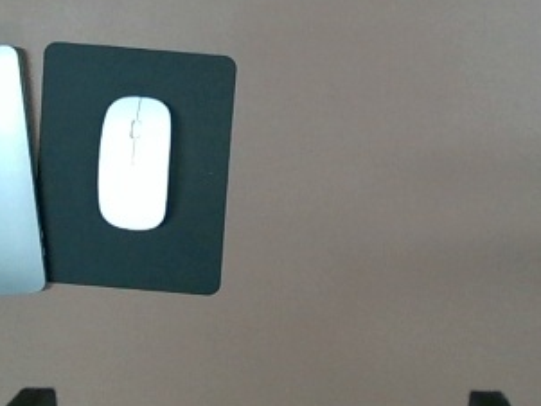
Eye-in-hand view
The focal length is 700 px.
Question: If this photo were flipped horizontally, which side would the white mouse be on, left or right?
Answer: Right.

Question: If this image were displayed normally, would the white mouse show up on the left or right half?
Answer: Left.

